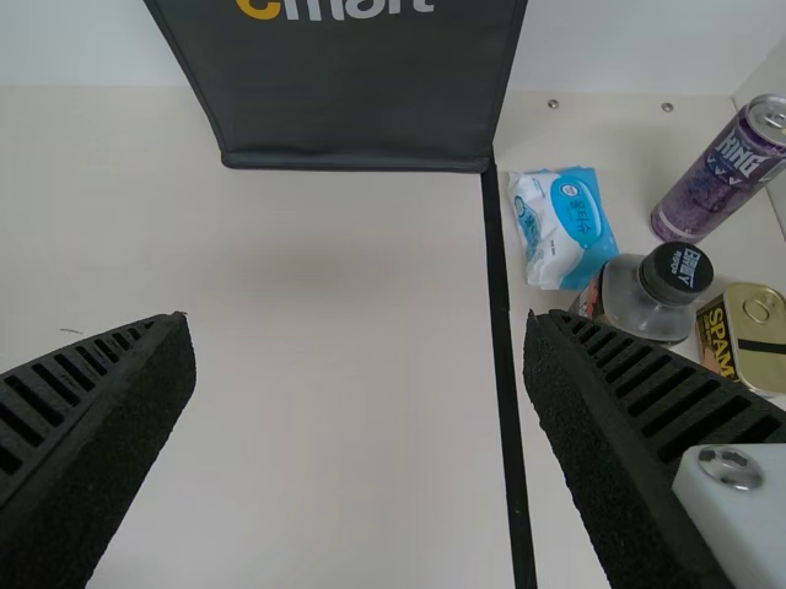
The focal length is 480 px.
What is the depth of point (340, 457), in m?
0.41
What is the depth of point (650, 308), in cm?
33.4
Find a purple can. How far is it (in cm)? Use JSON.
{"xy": [746, 156], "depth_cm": 38.7}
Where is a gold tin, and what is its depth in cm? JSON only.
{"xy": [741, 328], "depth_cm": 41.9}
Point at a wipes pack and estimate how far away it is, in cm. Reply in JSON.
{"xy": [566, 233], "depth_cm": 44.9}
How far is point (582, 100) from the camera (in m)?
0.59
